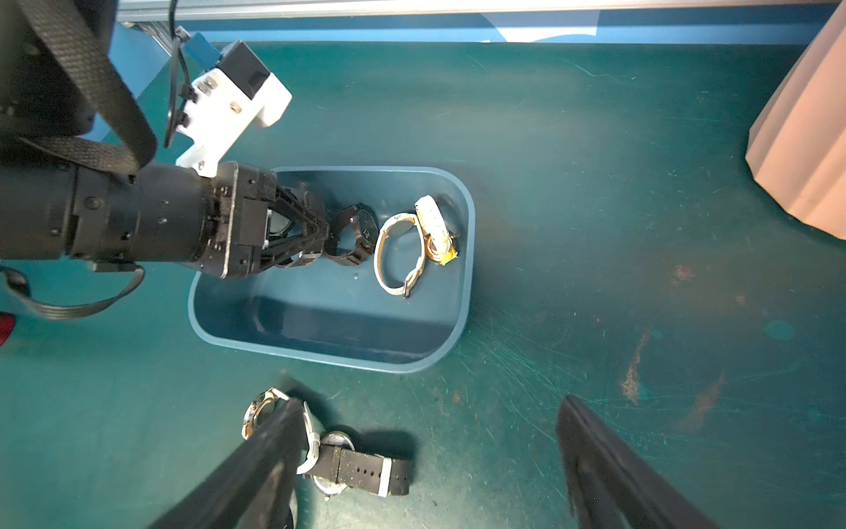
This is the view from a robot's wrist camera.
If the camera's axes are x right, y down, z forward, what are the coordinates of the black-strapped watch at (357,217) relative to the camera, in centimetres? -6.3, -3.5, 29.3
